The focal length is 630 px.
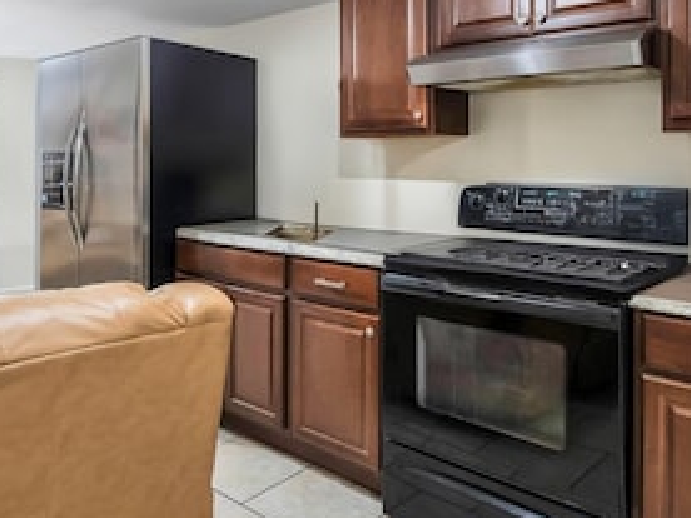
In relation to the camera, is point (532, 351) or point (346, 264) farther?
point (346, 264)

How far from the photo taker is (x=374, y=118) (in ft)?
9.04

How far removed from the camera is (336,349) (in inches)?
103

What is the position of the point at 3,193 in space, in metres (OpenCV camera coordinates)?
(-3.08, -0.58, 5.29)

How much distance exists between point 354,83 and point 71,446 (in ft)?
6.67

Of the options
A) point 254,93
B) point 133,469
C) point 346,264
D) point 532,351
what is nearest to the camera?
point 133,469

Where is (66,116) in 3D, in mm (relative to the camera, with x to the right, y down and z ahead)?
(-1614, -819, 3375)

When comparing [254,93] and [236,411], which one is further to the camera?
[254,93]

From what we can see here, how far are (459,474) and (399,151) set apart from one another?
1.48m

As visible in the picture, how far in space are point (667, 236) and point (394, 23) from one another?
4.29 ft

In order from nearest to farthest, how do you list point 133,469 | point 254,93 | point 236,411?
point 133,469 < point 236,411 < point 254,93

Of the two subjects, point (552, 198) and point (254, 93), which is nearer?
point (552, 198)

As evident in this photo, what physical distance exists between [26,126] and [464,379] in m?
4.85

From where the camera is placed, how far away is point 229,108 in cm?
346

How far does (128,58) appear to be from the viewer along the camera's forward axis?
2986mm

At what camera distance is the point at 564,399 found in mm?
2045

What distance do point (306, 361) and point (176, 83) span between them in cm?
154

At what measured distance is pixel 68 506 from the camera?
124 cm

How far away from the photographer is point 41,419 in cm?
113

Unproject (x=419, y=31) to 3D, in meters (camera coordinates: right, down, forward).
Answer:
(0.30, -0.95, 2.56)

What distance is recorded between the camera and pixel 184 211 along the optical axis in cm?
324

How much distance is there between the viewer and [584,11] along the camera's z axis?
219 cm

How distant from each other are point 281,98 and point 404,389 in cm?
192
